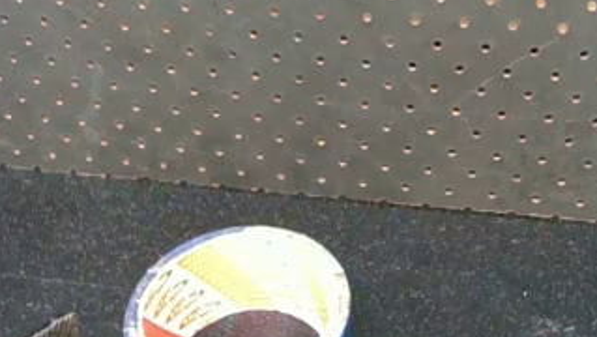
Estimate the real-world distance between pixel 433,175 and pixel 521,145. I need it in millimeters.
Answer: 54
Depth of pixel 298,21 from the viewer? I need it in millimeters.
Answer: 336
which one is more distant pixel 433,175 or pixel 567,60
Answer: pixel 433,175
How far away from the viewer does pixel 554,263 sit? I need it in millimeters.
Answer: 324
What's the distance from my viewpoint to pixel 521,145? I need it in millimeters.
Answer: 337
Find the depth of pixel 298,293. I need it in millimeters.
Answer: 291
Please determine how far apart pixel 450,205 and pixel 298,21 are. I need it in millimeters.
Answer: 141
